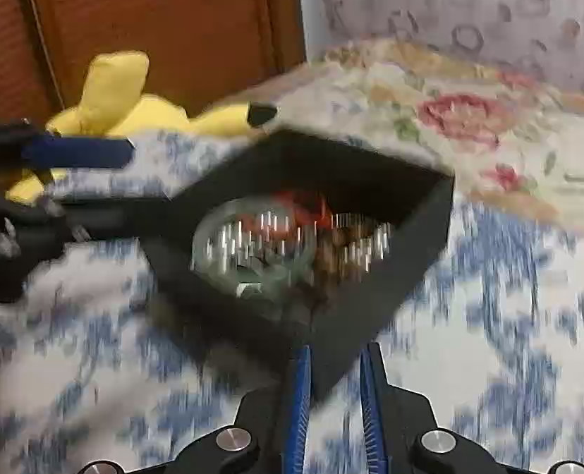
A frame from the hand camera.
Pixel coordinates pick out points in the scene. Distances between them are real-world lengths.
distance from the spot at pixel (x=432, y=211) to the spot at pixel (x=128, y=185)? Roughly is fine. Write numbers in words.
twenty-eight centimetres

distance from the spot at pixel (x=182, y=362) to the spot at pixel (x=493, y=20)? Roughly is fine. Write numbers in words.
two hundred two centimetres

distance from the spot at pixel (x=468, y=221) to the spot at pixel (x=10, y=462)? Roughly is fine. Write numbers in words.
thirty-two centimetres

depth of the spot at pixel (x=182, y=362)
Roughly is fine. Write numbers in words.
twenty-two centimetres

